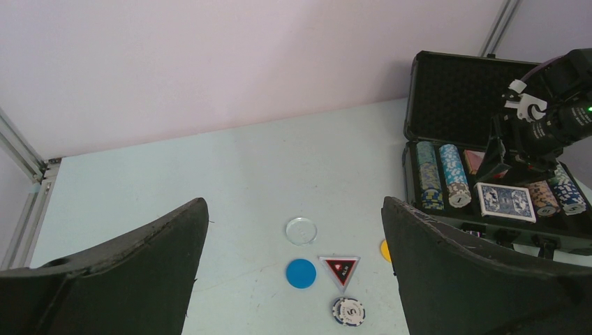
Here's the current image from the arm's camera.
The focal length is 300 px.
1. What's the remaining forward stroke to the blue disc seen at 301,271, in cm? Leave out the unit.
10.5
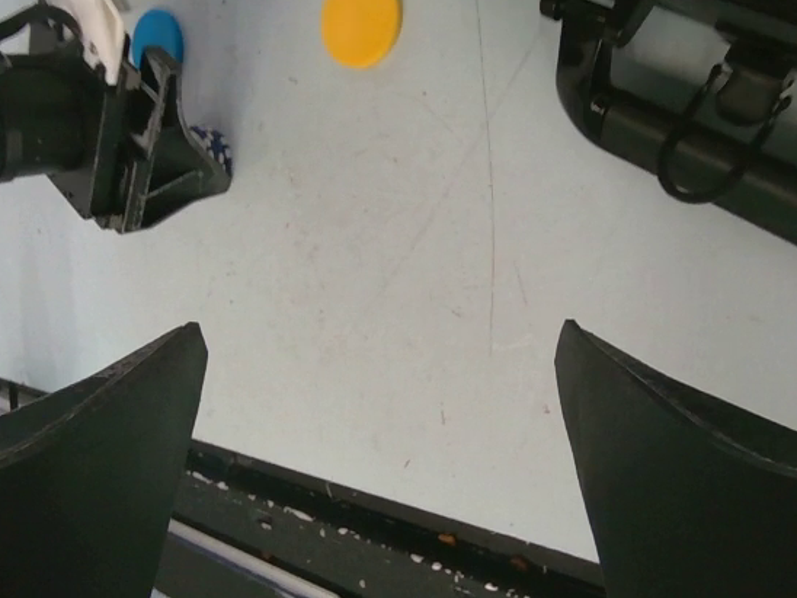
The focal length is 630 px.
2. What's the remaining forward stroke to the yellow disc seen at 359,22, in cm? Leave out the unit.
22.4
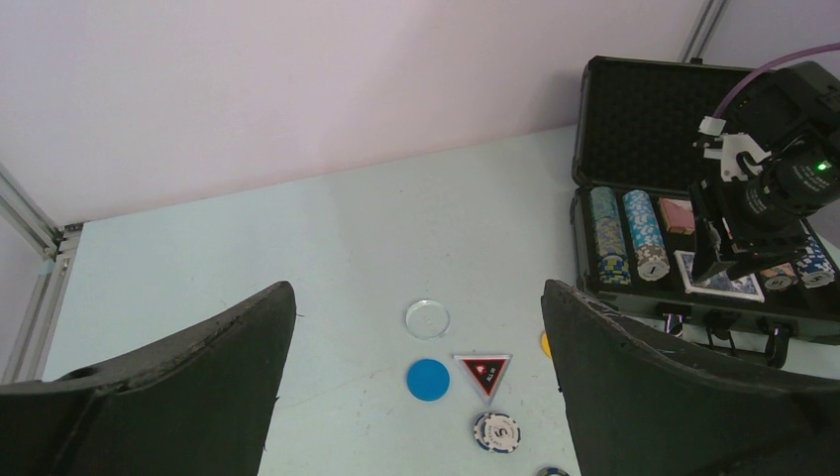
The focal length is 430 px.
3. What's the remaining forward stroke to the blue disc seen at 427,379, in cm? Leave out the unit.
11.0
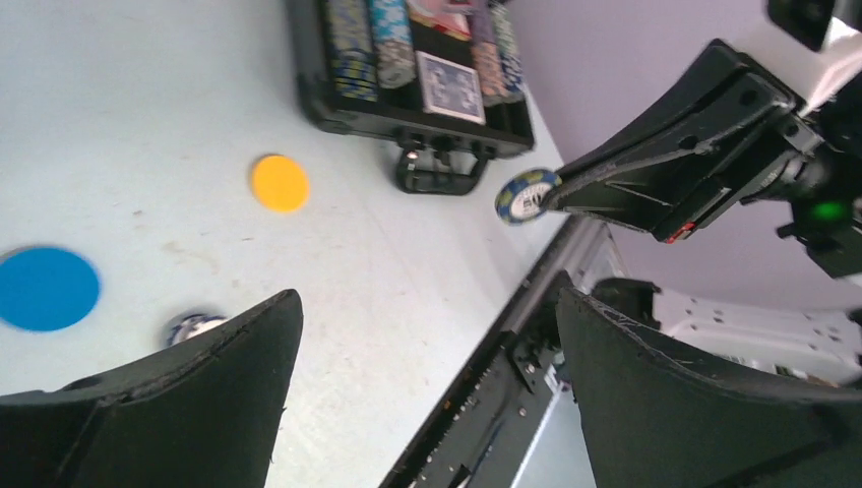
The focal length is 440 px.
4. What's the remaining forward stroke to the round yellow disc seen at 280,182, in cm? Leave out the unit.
20.0
